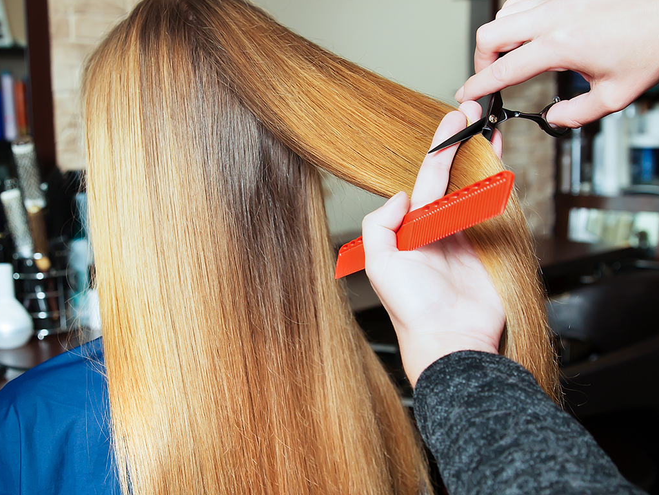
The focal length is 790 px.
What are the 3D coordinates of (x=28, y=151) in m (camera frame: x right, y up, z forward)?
(-0.65, 0.21, 1.76)

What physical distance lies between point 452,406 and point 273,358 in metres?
0.38

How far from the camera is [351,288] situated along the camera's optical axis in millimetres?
2255

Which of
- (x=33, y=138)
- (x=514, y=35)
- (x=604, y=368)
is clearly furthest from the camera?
(x=33, y=138)

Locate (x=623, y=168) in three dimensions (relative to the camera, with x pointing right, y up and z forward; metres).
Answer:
(1.14, 0.30, 3.02)

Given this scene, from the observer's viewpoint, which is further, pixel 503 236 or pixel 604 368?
pixel 604 368

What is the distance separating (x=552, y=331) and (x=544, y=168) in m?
2.24

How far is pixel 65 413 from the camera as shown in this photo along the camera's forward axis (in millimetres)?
869

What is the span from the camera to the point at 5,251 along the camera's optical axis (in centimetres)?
181

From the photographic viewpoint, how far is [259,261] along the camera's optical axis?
0.90 m

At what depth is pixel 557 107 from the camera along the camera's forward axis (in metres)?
0.80

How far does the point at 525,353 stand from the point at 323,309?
24 cm

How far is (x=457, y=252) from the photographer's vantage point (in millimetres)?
781

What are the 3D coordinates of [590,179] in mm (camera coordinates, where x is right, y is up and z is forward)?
(1037, 267, 3106)

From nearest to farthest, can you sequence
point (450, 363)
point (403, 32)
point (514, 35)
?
point (450, 363)
point (514, 35)
point (403, 32)

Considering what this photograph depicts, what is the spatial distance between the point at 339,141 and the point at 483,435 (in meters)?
0.42

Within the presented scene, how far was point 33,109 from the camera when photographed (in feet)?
6.25

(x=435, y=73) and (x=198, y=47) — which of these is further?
(x=435, y=73)

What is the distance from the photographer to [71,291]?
1.84 meters

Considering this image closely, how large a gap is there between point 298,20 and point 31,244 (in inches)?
42.4

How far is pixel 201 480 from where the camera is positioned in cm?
83

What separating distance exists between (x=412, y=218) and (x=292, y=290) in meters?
0.25

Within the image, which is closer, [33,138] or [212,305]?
[212,305]
